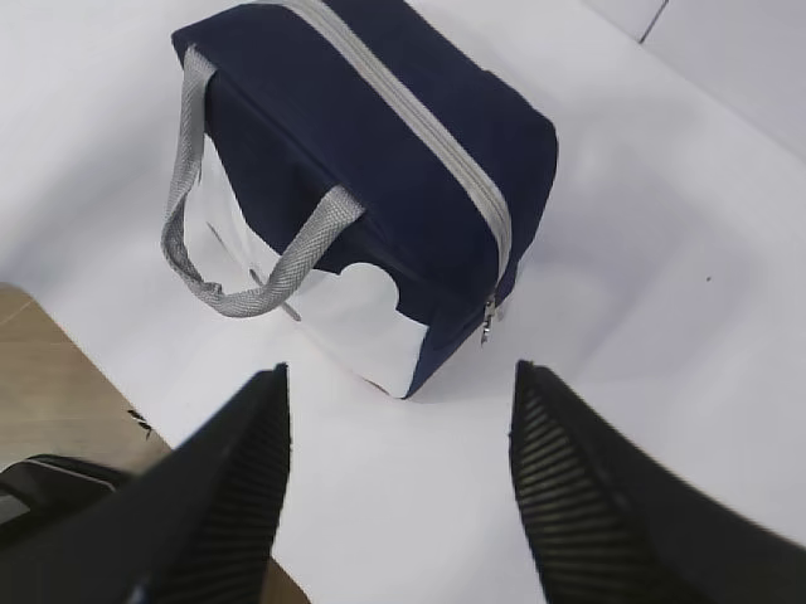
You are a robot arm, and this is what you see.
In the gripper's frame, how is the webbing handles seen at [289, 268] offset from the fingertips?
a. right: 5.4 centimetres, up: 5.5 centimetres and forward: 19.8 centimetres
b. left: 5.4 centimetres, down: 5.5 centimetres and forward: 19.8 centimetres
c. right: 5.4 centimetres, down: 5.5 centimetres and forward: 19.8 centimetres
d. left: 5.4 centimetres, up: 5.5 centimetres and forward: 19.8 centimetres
b
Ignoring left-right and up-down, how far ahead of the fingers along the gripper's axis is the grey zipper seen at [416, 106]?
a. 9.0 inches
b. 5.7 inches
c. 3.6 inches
a
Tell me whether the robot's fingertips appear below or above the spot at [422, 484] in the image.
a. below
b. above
b
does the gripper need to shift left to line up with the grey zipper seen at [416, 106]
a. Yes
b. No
b
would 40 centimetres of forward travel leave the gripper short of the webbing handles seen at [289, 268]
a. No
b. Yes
a
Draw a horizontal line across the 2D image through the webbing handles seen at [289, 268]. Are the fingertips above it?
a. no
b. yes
a
